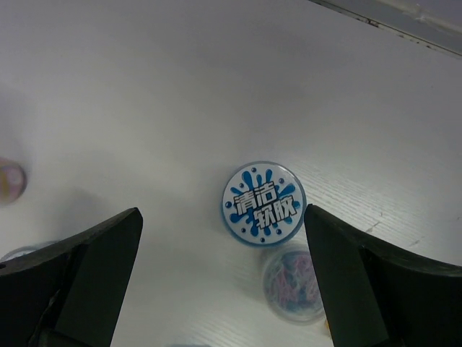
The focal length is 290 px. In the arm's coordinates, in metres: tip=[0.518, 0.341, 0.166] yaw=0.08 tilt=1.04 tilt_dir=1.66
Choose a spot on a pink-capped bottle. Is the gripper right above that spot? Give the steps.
Pink-capped bottle: pixel (13, 180)
Going straight down, the gripper lands at: (228, 215)
Offset right in the picture ≈ -0.206 m
Offset up in the picture ≈ 0.038 m
Picture right, in the arm's axes = (cos(yaw), sin(yaw)) = (cos(0.08), sin(0.08)) = (0.997, 0.080)
Picture up, in the arm's axes = (-sin(yaw), cos(yaw)) = (-0.080, 0.997)
Move = offset right × picture right + offset up × picture up = -0.206 × (0.997, 0.080) + 0.038 × (-0.080, 0.997) = (-0.208, 0.021) m
Target = tip + move = (0.518, 0.341) + (-0.208, 0.021) = (0.310, 0.362) m
Length of the move = √((-0.208)² + 0.021²) = 0.209 m
Lined up (within 0.02 m)? 0.209 ≥ 0.02, so no
